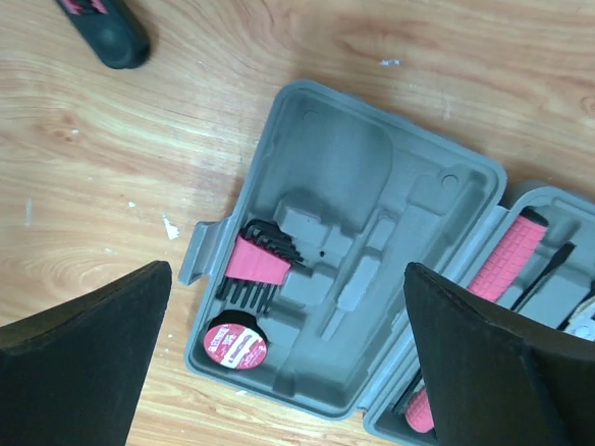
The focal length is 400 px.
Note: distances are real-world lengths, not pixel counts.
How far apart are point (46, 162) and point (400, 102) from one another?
0.684 feet

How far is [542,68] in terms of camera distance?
191mm

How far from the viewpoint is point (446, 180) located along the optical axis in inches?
8.44

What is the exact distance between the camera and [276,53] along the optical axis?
0.199 m

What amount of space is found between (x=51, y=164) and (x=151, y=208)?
0.210 ft

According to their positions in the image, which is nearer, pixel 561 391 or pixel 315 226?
pixel 561 391

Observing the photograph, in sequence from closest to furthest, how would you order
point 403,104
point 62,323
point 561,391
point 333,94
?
point 561,391 < point 62,323 < point 333,94 < point 403,104

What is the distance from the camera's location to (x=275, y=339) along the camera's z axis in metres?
0.257

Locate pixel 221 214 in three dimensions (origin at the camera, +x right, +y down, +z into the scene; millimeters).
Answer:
(-46, -5, 241)

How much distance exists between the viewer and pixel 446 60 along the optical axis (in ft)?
0.634

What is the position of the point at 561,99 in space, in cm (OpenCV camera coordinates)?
(13.3, -6.2, 19.6)

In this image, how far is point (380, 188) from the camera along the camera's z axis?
8.68 inches

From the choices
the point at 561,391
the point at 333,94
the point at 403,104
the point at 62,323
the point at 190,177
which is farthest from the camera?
the point at 190,177

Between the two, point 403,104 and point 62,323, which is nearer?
point 62,323

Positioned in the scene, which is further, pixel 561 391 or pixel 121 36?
pixel 121 36

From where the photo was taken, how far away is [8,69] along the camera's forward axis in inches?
8.48

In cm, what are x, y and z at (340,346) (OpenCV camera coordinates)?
(2.9, 8.3, 26.6)

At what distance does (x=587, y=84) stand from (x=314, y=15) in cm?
13.9

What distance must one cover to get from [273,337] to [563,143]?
0.201 metres

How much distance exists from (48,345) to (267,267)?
158 mm

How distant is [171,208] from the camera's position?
0.243m

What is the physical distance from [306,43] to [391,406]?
24.1 centimetres

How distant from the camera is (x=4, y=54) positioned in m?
0.212
